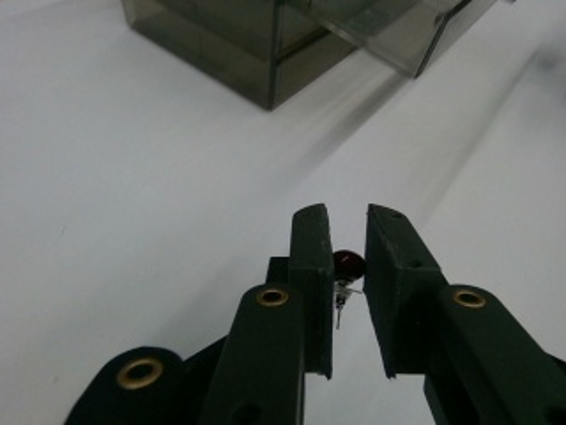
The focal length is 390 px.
Estimate the real-world distance between the spot at pixel (547, 208) and the white table seen at (115, 220). (in m) A rough figure will do.
0.25
More than 0.54 meters between the camera and the spot at pixel (336, 46)?
No
which is deeper the spot at pixel (163, 162) or the spot at pixel (504, 317)
spot at pixel (163, 162)
